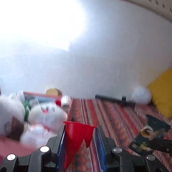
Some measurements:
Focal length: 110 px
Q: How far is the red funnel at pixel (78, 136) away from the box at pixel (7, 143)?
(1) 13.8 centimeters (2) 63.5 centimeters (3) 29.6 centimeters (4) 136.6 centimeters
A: (3)
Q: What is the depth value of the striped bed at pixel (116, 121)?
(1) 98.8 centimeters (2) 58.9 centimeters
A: (2)
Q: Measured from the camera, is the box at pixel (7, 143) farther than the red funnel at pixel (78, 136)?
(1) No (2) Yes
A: (2)
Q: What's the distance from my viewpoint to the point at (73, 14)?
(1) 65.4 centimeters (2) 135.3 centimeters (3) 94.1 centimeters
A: (1)
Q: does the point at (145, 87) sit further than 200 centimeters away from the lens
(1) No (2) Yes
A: (1)
